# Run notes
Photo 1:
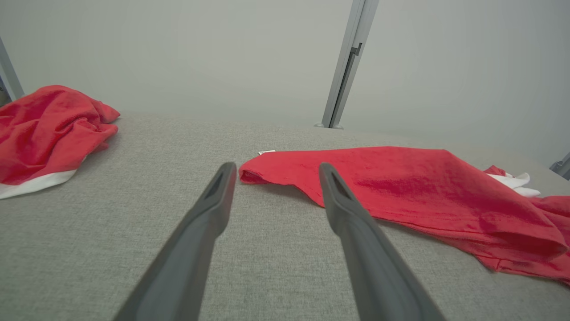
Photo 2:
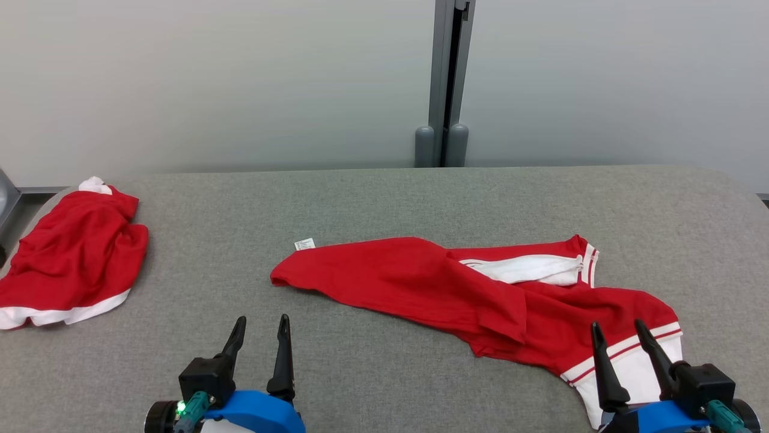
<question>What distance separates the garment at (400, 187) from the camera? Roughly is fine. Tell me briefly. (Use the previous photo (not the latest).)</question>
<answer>It's 25 cm away.</answer>
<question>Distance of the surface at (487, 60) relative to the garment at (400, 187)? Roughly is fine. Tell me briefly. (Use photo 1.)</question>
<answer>Approximately 73 cm.</answer>
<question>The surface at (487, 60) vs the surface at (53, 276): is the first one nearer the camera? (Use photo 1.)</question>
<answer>No.</answer>
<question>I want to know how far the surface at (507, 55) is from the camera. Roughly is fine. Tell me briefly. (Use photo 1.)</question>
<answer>It's roughly 64 cm from the lens.</answer>
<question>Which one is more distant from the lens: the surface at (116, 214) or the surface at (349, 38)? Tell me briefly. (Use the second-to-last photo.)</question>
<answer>The more distant is the surface at (349, 38).</answer>
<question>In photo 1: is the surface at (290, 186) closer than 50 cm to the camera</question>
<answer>Yes.</answer>
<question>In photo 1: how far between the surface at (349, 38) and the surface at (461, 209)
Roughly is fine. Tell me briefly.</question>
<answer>The distance is about 55 cm.</answer>
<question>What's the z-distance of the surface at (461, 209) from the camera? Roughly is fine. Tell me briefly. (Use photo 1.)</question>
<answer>Estimated at 23 cm.</answer>
